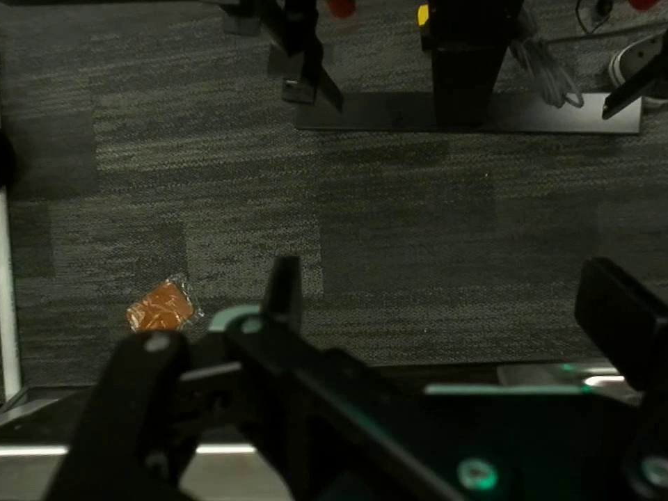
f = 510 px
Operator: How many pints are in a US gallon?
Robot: There are 8 US pints in a US gallon.
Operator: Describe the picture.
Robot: Seen from above past dark, blurry gripper parts, a grey patterned carpet has a small orange item in clear wrapping on it, with a black stand, cables and part of a shoe near the top.
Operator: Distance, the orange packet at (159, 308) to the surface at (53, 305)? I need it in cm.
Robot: 25.2 centimetres
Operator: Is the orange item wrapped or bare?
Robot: It is wrapped in clear, crinkly plastic.
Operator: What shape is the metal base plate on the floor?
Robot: A long, flat rectangle
